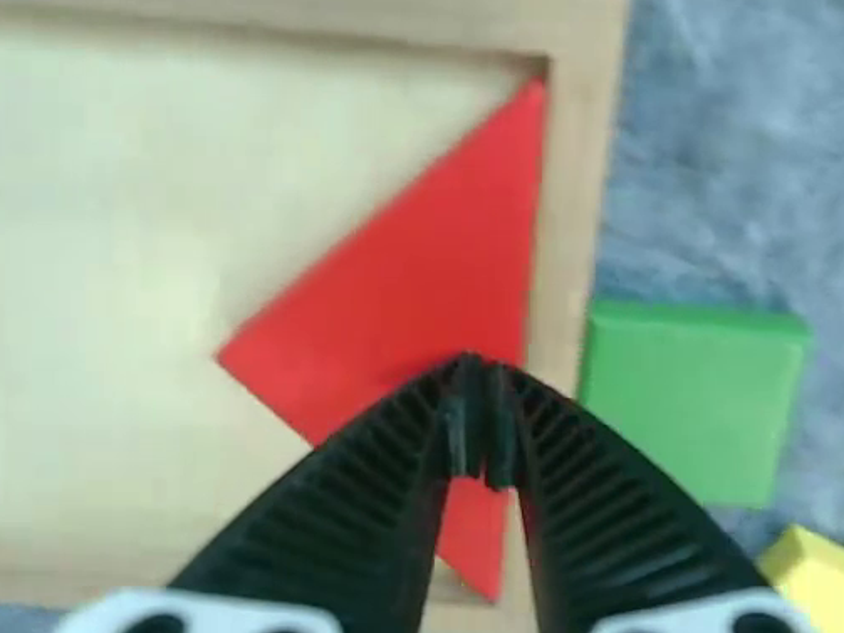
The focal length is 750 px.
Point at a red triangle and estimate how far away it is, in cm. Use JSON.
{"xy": [427, 286], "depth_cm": 11.5}
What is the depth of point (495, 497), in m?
0.128
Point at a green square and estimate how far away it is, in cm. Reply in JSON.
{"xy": [695, 383], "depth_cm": 12.0}
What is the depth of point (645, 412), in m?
0.122
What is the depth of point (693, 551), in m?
0.082
